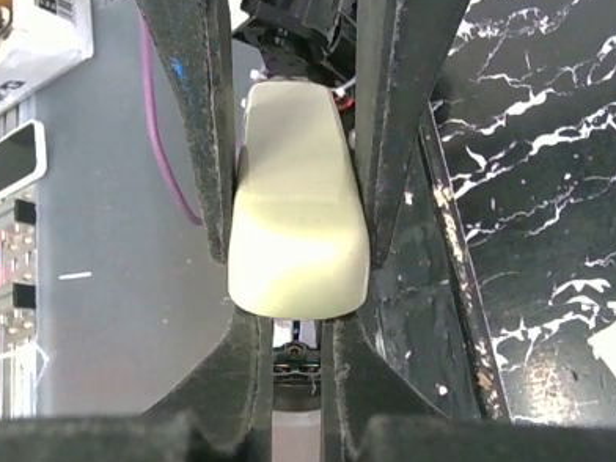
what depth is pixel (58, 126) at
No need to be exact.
That's 31 in.
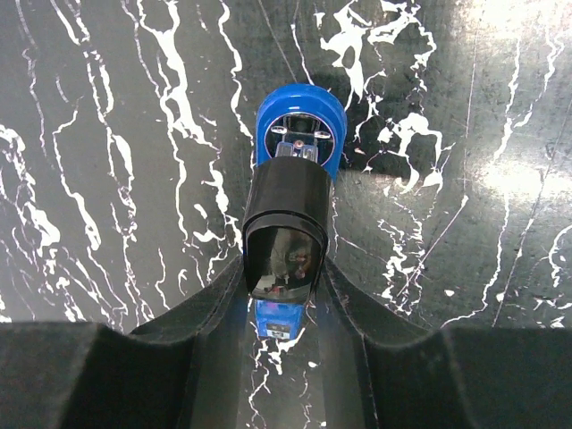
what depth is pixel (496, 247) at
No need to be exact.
That's 7 in.
